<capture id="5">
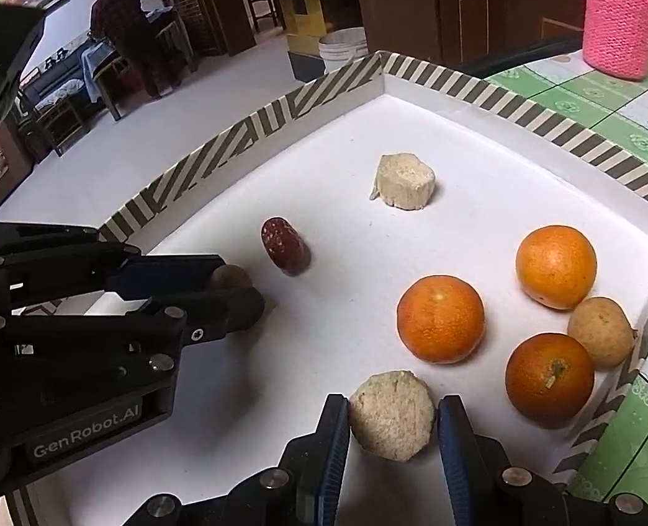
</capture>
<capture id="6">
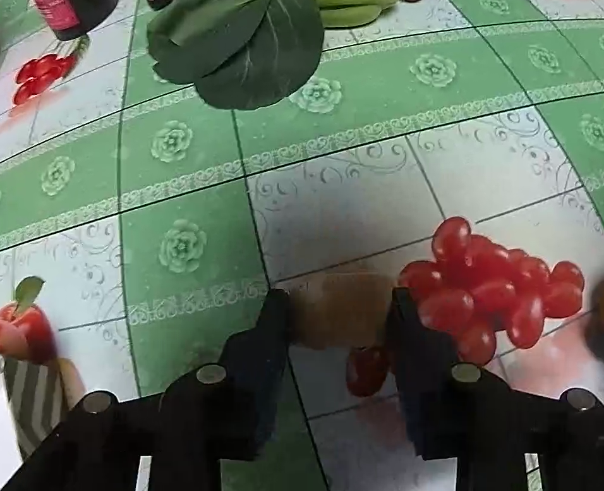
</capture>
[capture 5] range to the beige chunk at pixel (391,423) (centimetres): 10.6
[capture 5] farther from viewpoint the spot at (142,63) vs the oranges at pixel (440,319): spot at (142,63)
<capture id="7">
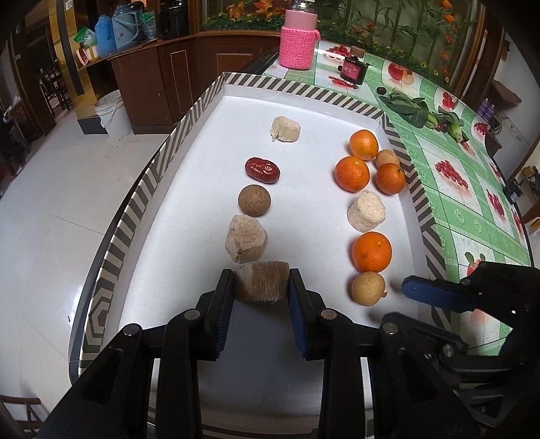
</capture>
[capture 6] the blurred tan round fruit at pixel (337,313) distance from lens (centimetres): 11.0
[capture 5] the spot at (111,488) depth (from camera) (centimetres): 13.2
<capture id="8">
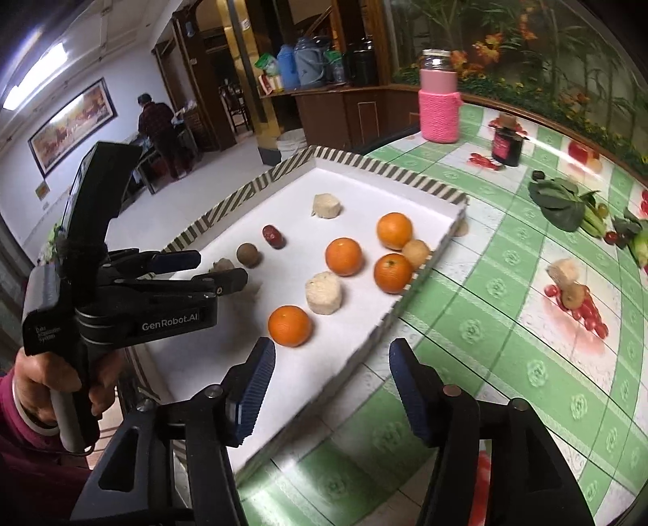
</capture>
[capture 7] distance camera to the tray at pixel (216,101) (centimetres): 22.0
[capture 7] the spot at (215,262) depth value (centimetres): 13.3
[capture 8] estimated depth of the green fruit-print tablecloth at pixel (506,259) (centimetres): 20.1
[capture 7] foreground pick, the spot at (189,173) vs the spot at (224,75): spot at (189,173)
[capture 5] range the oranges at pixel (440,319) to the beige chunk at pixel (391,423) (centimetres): 3.8
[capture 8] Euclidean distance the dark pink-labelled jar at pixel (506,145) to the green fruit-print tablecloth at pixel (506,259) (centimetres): 25.2
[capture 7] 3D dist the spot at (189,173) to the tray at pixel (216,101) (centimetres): 11.7
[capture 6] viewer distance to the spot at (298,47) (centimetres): 16.2
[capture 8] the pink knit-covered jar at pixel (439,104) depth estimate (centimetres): 32.4
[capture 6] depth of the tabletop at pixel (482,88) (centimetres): 15.7
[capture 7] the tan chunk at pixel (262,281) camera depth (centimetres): 10.4
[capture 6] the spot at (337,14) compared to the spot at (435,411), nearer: spot at (435,411)
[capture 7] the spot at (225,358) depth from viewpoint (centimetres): 10.3
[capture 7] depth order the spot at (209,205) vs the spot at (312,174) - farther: spot at (312,174)
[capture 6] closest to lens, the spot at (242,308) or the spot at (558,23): spot at (242,308)
